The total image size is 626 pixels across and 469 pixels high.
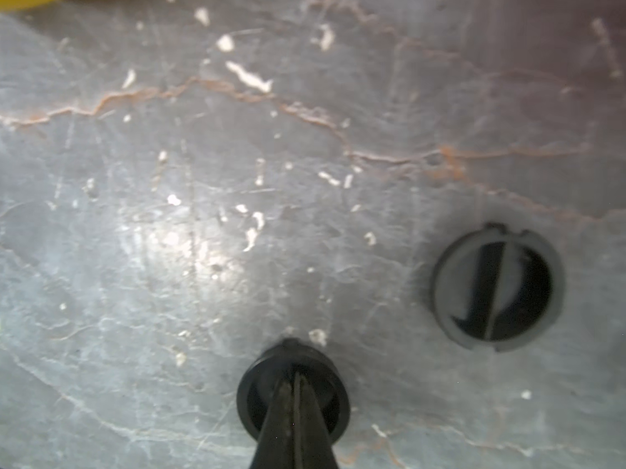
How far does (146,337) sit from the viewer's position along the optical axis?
9.5 centimetres

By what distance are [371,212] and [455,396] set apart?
66 mm

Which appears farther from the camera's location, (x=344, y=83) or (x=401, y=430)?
(x=401, y=430)

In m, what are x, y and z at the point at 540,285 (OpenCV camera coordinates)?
(0.065, 0.014, 0.086)

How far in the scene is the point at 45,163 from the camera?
0.082m

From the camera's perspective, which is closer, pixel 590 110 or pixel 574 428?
pixel 590 110

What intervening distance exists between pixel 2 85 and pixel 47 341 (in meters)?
0.081

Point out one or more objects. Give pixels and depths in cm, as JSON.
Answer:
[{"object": "table", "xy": [74, 241], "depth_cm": 8.8}, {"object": "black plug", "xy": [251, 399], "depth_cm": 9.5}]

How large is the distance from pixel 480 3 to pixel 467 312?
7.9 cm

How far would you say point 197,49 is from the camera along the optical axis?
0.249 feet

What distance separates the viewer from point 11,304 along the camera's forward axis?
0.303ft

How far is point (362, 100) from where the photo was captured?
7.9 cm

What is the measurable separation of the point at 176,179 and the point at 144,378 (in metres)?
0.069

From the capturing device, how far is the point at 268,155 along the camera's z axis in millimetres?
82

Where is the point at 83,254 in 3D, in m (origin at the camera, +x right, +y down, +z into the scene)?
(-0.078, 0.006, 0.089)

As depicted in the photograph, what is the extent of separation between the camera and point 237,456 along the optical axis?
0.105 m

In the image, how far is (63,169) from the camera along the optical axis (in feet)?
0.271
